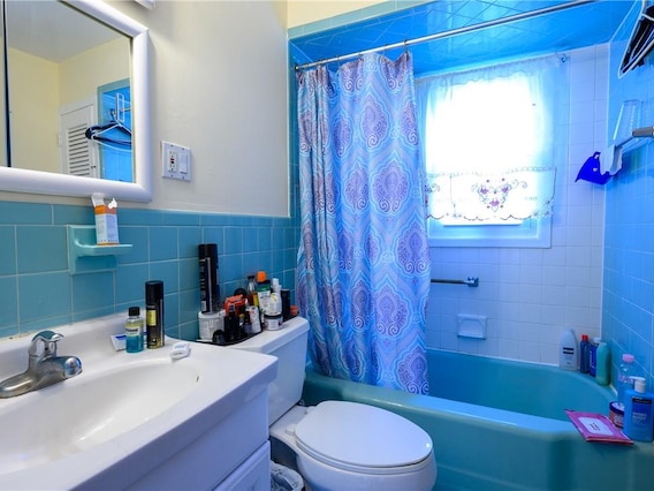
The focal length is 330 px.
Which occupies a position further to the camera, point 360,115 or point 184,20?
point 360,115

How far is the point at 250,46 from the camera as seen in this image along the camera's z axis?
147 cm

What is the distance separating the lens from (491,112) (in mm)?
1935

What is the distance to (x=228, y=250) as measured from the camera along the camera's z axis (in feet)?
4.37

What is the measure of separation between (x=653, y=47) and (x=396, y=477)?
166 centimetres

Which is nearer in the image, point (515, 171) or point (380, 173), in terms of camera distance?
point (380, 173)

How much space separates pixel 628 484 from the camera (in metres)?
1.14

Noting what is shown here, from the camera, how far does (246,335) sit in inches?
47.0

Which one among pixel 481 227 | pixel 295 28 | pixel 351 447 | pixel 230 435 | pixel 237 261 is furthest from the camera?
pixel 481 227

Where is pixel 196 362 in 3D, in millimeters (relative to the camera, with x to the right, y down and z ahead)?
(-323, 288, 818)

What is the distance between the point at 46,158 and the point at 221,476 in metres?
0.82

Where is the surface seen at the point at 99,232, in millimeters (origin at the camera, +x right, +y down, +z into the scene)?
(-584, -34, 849)

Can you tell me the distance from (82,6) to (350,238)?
123 centimetres

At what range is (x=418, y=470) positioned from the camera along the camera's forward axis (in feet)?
3.20

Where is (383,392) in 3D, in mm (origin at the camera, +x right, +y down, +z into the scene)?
(247, 638, 1446)

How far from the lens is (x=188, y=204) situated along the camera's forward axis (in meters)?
1.17

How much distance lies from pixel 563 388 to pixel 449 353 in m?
0.58

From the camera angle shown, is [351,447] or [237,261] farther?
[237,261]

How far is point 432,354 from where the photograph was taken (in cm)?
208

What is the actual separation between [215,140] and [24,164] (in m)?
0.63

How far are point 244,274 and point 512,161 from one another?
1.59 m

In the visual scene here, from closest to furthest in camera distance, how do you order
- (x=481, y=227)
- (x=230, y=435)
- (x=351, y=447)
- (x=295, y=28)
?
1. (x=230, y=435)
2. (x=351, y=447)
3. (x=295, y=28)
4. (x=481, y=227)

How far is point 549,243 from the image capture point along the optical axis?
1844 mm
